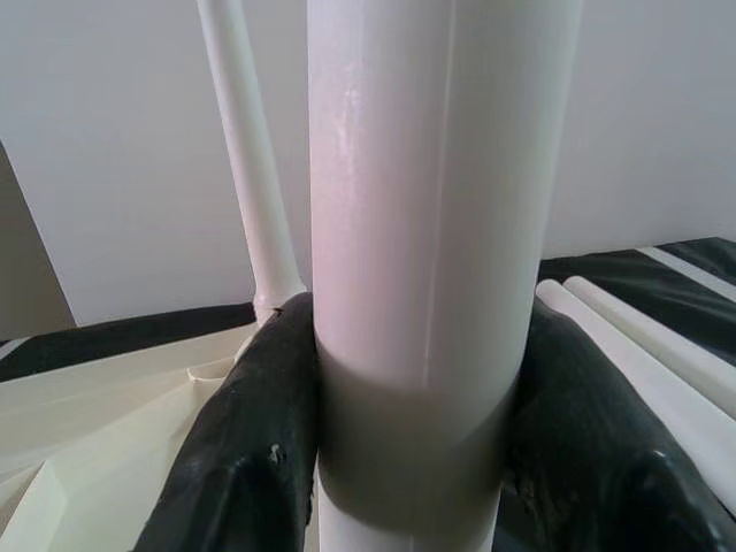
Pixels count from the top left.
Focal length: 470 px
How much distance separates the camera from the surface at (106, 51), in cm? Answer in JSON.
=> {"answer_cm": 48.3}
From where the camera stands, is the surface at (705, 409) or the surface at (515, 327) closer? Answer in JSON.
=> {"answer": "surface at (515, 327)"}
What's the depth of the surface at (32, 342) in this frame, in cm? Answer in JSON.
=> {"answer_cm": 57.7}
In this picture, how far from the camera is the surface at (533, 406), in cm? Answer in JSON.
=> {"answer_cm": 6.3}
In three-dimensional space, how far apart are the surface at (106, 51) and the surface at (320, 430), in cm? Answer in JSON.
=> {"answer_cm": 55.1}
